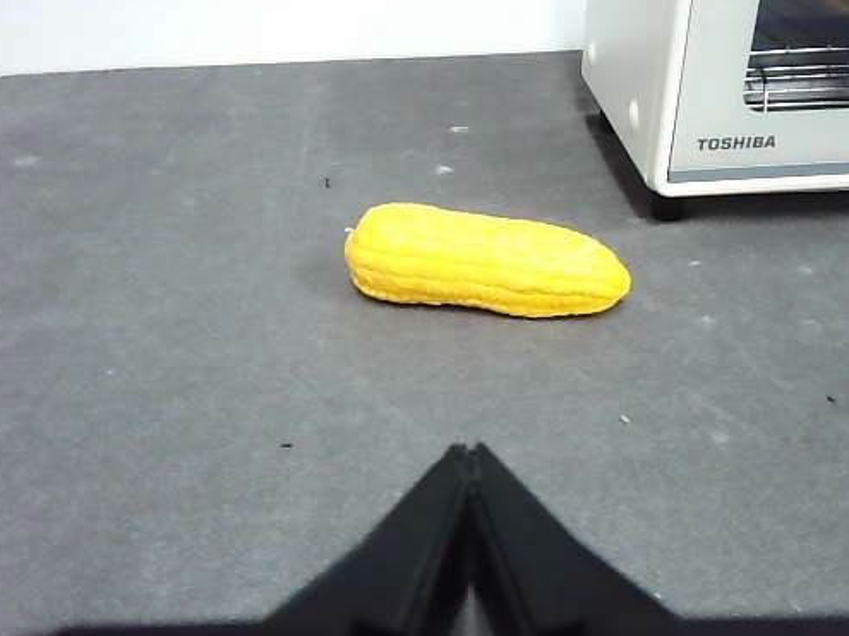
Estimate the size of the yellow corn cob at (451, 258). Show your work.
True span: about 13.3 cm
Edges: (345, 246), (628, 278)
Span in the image = sqrt((628 - 345)^2 + (278 - 246)^2) = 285 px
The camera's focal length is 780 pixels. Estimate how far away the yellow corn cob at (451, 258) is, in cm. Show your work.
Depth = focal length * true span / span in the image = 780 * 13.3 / 285 = 36.4 cm
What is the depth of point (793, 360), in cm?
33.7
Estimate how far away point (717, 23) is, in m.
0.371
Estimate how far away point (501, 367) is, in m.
0.337
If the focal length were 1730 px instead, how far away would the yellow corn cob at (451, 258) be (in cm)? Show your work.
Depth = focal length * true span / span in the image = 1730 * 13.3 / 285 = 80.7 cm
